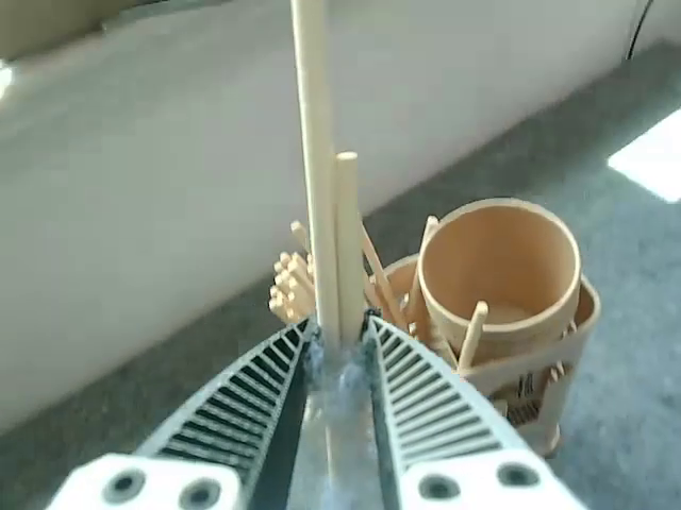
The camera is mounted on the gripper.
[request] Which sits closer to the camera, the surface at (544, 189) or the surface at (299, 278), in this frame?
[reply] the surface at (299, 278)
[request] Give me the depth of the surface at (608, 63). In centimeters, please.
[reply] 61 centimeters
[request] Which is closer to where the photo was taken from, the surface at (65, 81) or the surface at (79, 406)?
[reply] the surface at (65, 81)
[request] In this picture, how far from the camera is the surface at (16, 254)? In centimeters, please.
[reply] 37 centimeters
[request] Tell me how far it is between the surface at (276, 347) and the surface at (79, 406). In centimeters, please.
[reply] 43 centimeters
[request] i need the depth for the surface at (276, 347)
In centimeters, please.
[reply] 12 centimeters
